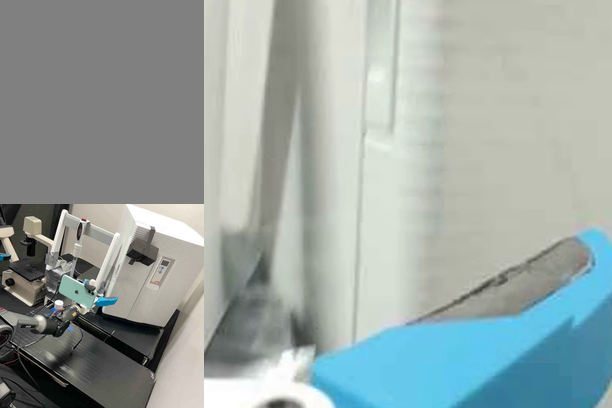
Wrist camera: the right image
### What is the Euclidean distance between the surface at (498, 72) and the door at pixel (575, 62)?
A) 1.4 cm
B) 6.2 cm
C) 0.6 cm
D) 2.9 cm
D)

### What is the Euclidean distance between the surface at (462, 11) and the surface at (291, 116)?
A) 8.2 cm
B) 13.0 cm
B)

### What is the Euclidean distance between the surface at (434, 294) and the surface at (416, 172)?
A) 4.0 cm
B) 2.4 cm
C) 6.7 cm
A)

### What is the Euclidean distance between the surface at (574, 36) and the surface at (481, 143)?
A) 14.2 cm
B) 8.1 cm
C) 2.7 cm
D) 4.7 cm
D)

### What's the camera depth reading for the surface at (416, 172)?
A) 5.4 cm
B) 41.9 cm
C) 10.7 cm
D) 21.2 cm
D)

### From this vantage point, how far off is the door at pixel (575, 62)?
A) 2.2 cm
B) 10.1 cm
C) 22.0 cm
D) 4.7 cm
C)

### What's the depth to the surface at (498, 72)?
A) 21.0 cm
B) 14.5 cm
A)

